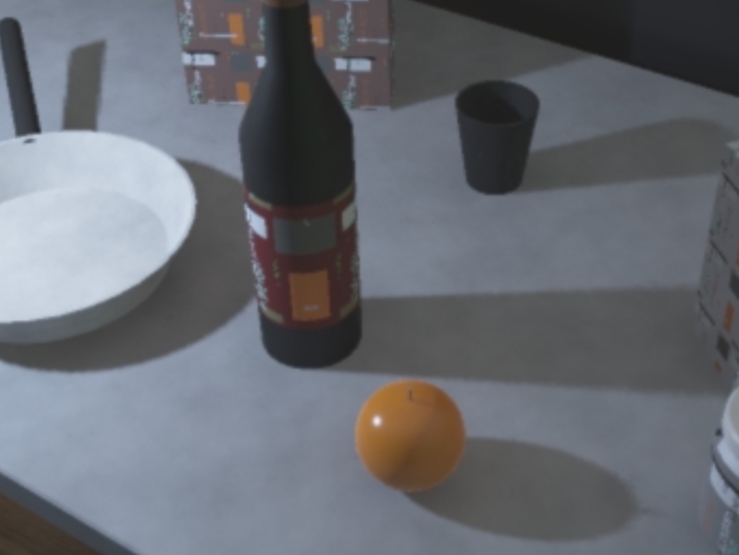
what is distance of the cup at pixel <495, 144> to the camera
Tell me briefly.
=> From where the picture was taken, the cup at pixel <495, 144> is about 0.98 metres away.
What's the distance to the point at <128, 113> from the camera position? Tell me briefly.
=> The point at <128, 113> has a depth from the camera of 1.14 metres.
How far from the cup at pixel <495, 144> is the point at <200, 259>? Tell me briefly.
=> Between the point at <200, 259> and the cup at pixel <495, 144>, the distance is 0.26 metres.
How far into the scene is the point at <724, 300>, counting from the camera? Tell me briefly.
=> The range from the camera to the point at <724, 300> is 0.83 metres.
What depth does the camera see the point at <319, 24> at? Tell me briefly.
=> The point at <319, 24> is at a depth of 1.08 metres.
